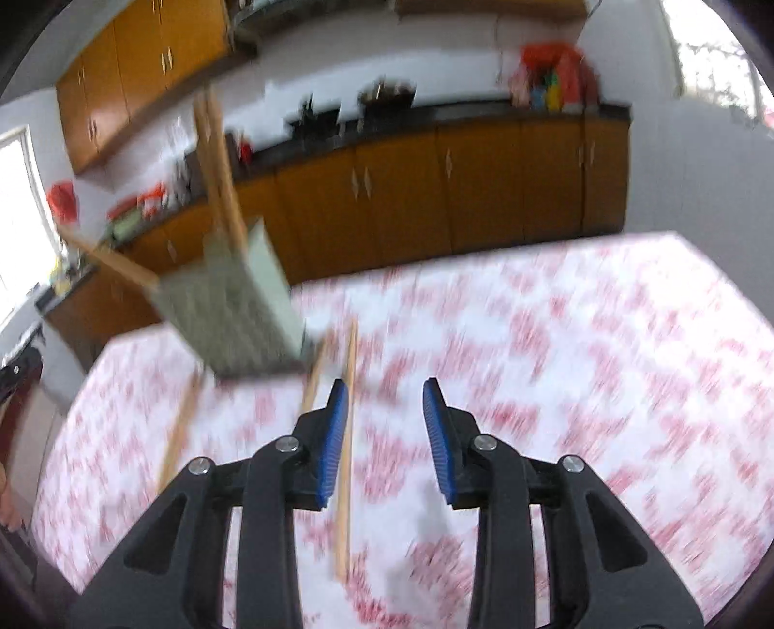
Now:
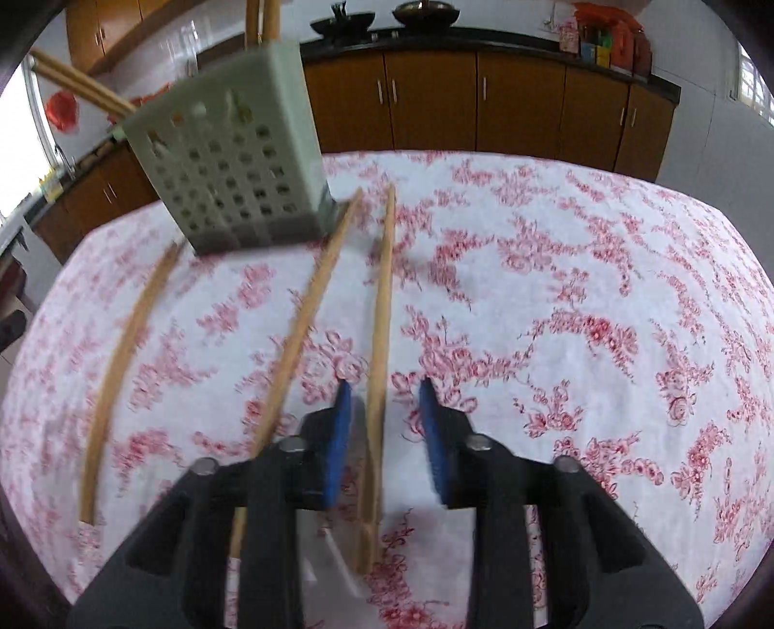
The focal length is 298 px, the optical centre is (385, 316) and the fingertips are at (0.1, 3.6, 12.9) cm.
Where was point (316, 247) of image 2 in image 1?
[303, 377]
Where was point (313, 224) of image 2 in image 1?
[298, 362]
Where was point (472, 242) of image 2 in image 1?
[413, 360]
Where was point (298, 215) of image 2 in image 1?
[286, 357]
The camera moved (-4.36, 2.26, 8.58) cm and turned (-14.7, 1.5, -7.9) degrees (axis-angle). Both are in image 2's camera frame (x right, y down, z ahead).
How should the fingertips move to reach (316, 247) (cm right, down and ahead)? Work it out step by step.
In image 1: (303, 377)
Lens distortion: too large to triangulate
Depth ≈ 20.2 cm
Right of the camera ≈ -4.9 cm
Down from the camera ≈ -4.8 cm
Offset = (right, down, depth) - fingertips = (-4.9, -4.8, 20.2) - (0.1, 3.6, 12.9) = (-5.0, -8.4, 7.3) cm
If I closed now, would that point be between the fingertips? no
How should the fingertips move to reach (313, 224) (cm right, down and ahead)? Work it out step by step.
In image 1: (298, 362)
Lens distortion: too large to triangulate
Depth ≈ 20.0 cm
Right of the camera ≈ -5.1 cm
Down from the camera ≈ -6.5 cm
Offset = (right, down, depth) - fingertips = (-5.1, -6.5, 20.0) - (0.1, 3.6, 12.9) = (-5.2, -10.1, 7.1) cm
If I closed now, would that point be between the fingertips? no
